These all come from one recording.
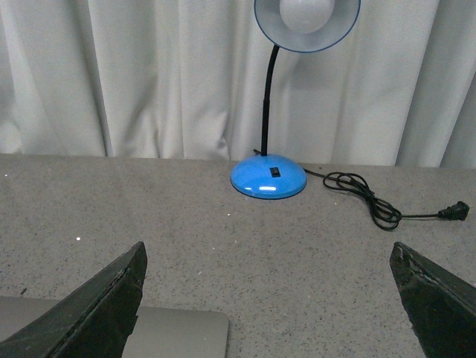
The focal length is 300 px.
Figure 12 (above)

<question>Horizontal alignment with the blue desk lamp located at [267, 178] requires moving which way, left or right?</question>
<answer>right</answer>
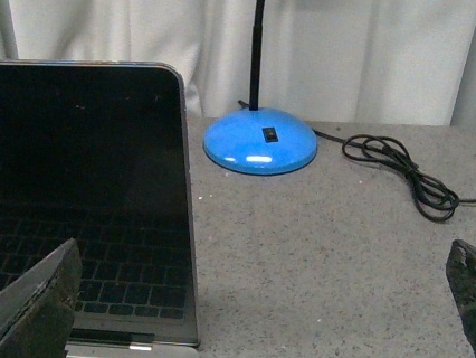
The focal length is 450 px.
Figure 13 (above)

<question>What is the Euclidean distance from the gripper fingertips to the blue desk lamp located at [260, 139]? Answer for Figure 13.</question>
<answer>about 0.444 m</answer>
